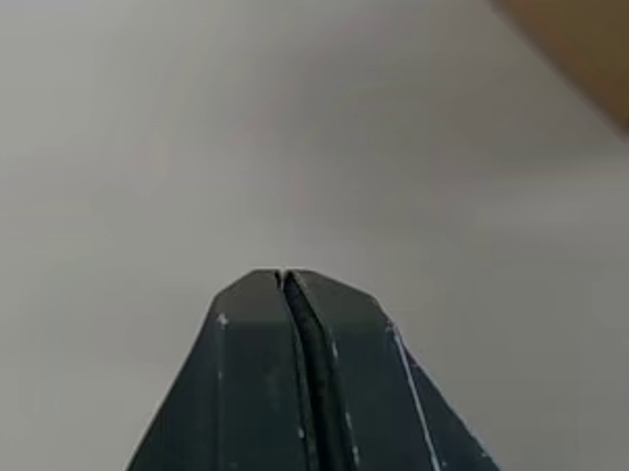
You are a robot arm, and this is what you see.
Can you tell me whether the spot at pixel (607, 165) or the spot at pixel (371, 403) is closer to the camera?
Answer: The spot at pixel (371, 403).
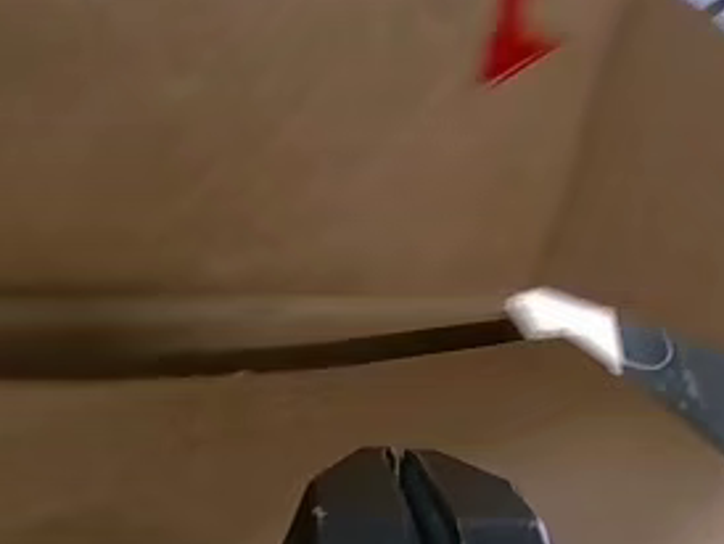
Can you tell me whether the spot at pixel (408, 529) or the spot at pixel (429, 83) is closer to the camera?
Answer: The spot at pixel (408, 529).
